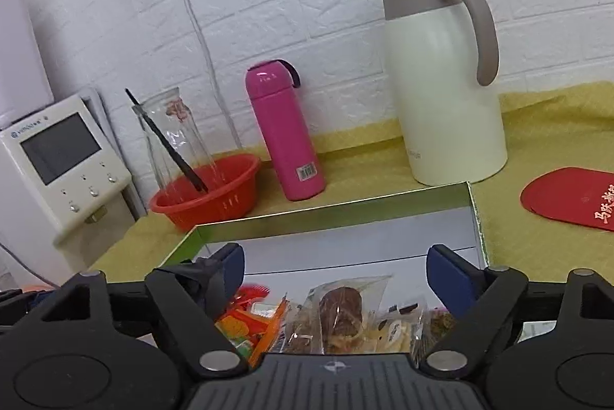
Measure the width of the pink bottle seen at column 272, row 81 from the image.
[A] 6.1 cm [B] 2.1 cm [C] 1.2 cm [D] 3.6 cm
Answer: A
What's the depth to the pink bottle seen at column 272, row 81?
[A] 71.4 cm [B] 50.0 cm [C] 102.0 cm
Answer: B
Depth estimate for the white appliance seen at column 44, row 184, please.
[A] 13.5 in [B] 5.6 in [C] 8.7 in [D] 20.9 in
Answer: D
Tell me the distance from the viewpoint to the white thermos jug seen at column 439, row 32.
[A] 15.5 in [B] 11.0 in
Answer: A
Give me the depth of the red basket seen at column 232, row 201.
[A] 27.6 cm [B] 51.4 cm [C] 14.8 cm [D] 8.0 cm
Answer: B
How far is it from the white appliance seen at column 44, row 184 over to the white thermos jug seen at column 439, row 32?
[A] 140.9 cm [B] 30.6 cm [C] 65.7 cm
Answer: C
